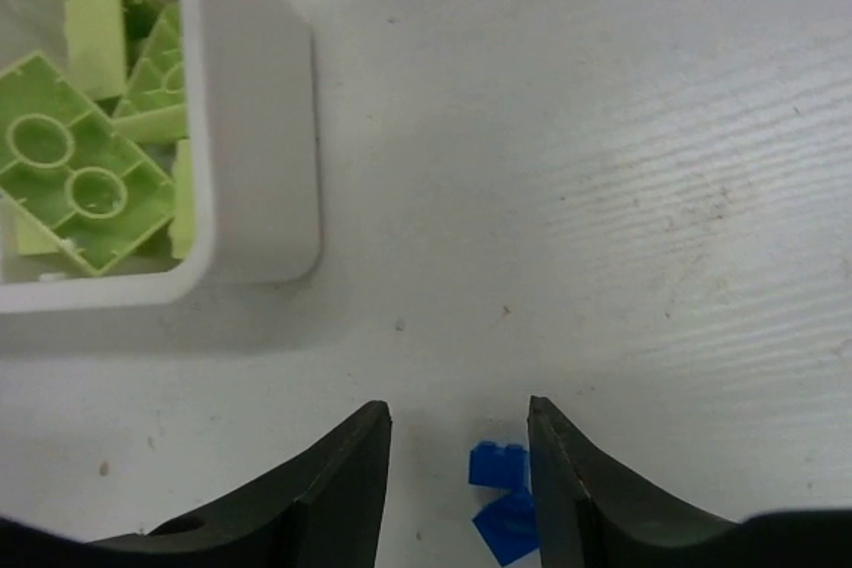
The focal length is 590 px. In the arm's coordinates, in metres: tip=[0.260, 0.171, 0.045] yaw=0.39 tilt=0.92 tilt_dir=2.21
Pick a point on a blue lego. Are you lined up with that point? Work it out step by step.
Blue lego: pixel (497, 466)
Going straight down, the gripper lands at: (484, 402)
Error right in the picture ≈ 0.004 m
Error up in the picture ≈ -0.017 m
Picture right, in the arm's axes = (cos(yaw), sin(yaw)) = (cos(0.39), sin(0.39)) = (0.925, 0.380)
Picture up, in the arm's axes = (-sin(yaw), cos(yaw)) = (-0.380, 0.925)
Move = error right * picture right + error up * picture up = 0.004 * (0.925, 0.380) + (-0.017) * (-0.380, 0.925) = (0.010, -0.014) m
Target = tip + move = (0.260, 0.171) + (0.010, -0.014) = (0.270, 0.157) m
Length of the move = sqrt(0.010^2 + (-0.014)^2) = 0.017 m
Lined up (within 0.02 m)? 0.017 < 0.02, so yes
